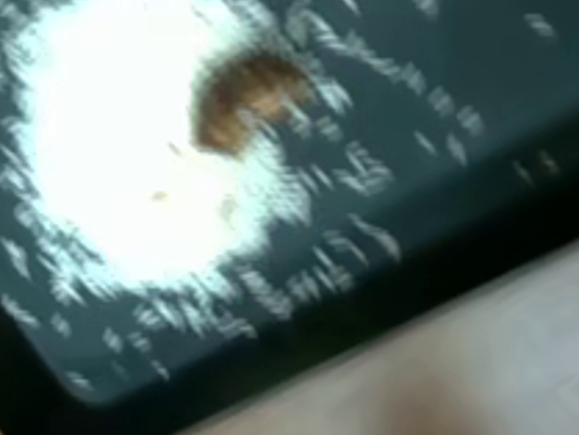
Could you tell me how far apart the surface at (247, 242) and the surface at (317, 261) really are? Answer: 2.7 centimeters
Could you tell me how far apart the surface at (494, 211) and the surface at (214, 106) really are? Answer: 10.8 centimeters
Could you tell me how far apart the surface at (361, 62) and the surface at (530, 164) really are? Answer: 6.9 centimeters
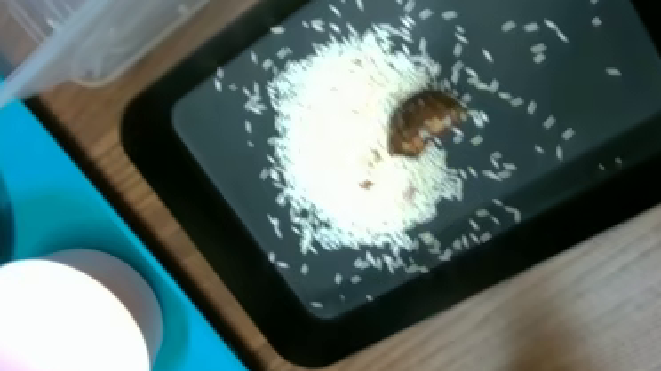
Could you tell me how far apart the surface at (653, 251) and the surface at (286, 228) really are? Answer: 21.3 centimeters
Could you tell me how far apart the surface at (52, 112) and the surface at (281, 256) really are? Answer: 16.9 centimeters
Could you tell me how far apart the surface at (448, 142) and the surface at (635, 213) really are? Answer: 10.2 centimeters
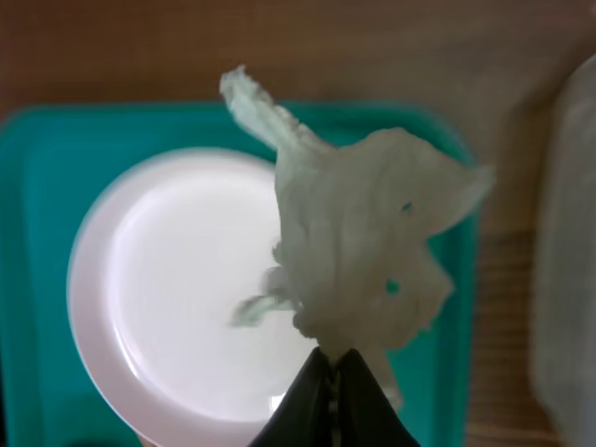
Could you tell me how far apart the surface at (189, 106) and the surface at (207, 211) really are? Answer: 6.2 centimeters
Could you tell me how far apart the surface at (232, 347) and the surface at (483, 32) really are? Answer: 22.9 centimeters
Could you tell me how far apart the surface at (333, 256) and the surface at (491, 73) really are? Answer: 16.0 centimeters
